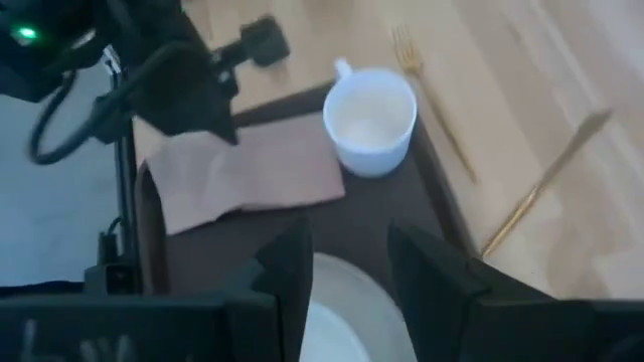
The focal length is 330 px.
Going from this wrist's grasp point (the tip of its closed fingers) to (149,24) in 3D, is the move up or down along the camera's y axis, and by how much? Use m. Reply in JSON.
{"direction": "up", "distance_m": 0.126}

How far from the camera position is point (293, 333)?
73 millimetres

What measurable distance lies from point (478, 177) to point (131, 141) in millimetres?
454

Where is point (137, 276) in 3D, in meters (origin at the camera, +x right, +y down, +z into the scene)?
(-0.217, 0.112, 0.380)

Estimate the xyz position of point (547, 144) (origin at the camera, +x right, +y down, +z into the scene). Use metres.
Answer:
(0.250, -0.041, 0.356)

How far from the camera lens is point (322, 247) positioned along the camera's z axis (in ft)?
1.184

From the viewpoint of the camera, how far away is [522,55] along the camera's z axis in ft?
1.285

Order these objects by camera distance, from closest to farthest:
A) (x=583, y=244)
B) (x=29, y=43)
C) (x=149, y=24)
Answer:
(x=29, y=43)
(x=149, y=24)
(x=583, y=244)

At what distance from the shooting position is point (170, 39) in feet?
0.747

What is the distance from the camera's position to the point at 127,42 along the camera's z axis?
0.219 meters

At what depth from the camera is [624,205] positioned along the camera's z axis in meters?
0.325

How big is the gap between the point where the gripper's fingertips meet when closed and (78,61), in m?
0.201

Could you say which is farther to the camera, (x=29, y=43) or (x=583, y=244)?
(x=583, y=244)

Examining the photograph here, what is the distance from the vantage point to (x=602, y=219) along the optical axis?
0.325 m

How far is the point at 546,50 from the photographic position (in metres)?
0.389

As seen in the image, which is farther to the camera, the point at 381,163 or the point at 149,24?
the point at 381,163

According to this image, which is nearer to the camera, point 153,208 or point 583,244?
point 583,244

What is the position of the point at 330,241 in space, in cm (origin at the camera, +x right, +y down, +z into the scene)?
(1.0, 6.7, 36.1)

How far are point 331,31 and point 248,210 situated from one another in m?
0.270

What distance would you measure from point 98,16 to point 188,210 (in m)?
0.249

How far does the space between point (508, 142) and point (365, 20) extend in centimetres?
24.6

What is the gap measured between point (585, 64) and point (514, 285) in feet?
1.445

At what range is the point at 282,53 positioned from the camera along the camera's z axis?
270 mm

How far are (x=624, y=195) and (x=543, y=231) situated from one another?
0.089 metres

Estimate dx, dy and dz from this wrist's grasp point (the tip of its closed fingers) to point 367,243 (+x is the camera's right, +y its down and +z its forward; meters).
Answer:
(0.039, 0.050, 0.245)

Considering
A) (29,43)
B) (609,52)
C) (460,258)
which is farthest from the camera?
(609,52)

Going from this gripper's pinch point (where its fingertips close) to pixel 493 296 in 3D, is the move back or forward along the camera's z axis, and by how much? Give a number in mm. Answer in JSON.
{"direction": "back", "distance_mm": 50}
